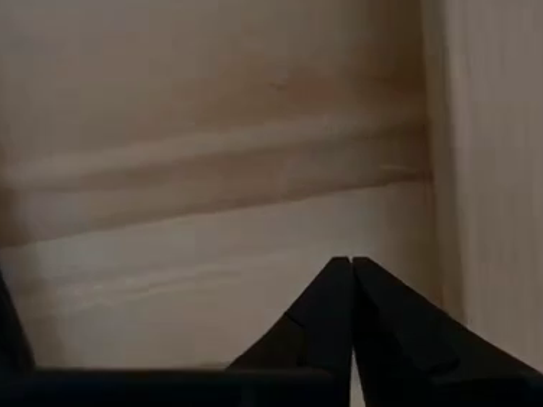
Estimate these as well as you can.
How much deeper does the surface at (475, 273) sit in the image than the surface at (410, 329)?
About 3.1cm

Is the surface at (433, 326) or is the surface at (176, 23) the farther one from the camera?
The surface at (176, 23)

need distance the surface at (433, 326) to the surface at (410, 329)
About 0.4cm

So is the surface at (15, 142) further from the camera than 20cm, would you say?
No

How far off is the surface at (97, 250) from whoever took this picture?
About 13.5cm

